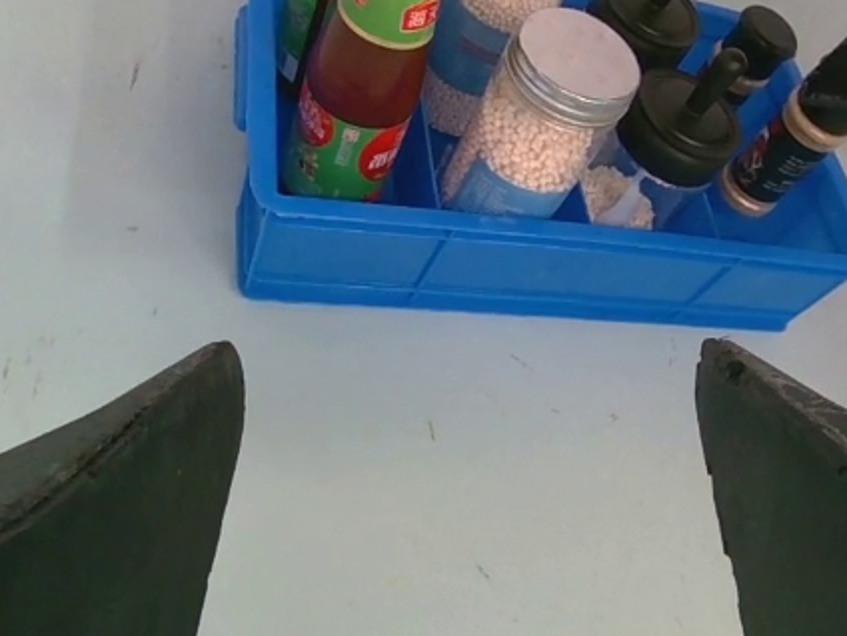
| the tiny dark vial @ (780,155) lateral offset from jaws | Right: 0.173 m |
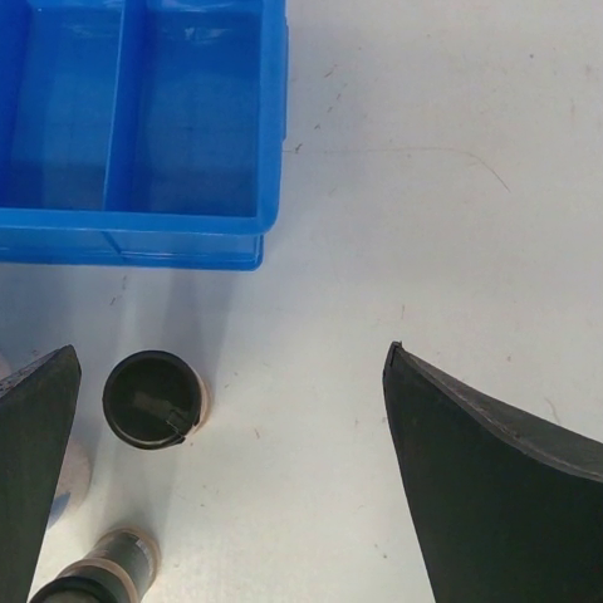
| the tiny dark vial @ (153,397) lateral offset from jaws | Left: 0.032 m |
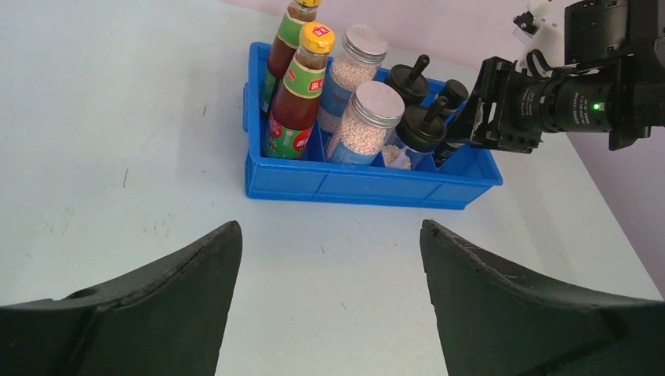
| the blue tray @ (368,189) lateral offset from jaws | Right: 0.047 m |
